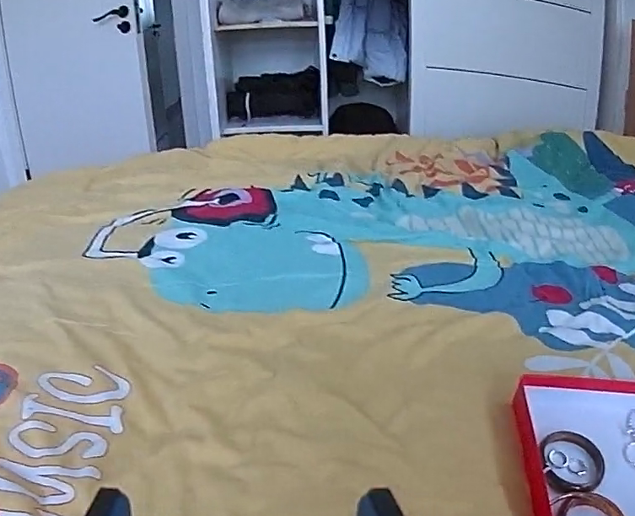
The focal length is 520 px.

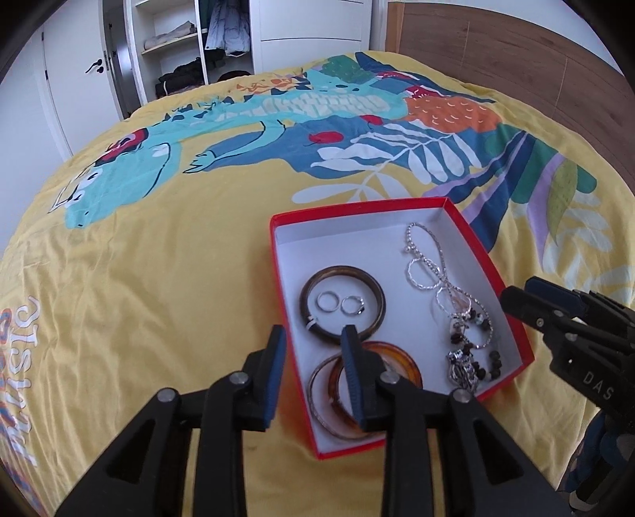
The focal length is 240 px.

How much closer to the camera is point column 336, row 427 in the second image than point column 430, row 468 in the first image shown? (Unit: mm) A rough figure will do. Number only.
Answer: 279
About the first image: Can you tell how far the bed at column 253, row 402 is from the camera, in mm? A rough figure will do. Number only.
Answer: 505
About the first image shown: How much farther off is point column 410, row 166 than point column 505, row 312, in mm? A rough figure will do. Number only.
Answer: 570
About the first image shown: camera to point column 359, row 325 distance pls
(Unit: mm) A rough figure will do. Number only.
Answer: 624
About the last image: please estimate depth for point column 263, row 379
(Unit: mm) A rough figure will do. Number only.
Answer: 77
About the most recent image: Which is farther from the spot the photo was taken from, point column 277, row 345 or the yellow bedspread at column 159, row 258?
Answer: yellow bedspread at column 159, row 258
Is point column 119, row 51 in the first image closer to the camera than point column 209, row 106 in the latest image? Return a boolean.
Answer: false
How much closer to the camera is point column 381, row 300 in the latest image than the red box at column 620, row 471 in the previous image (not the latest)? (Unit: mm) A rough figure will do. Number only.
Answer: 211
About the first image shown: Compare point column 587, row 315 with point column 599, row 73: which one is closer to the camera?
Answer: point column 587, row 315
